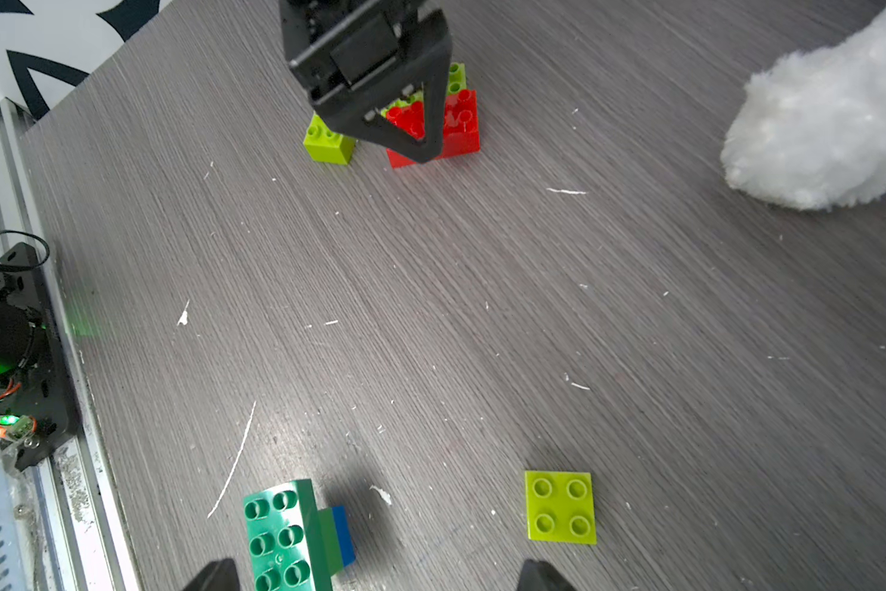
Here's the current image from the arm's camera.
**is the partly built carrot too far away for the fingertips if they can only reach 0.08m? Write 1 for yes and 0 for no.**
1

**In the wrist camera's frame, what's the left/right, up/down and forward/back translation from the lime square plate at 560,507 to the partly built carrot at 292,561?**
0.133m left, 0.021m down, 0.010m back.

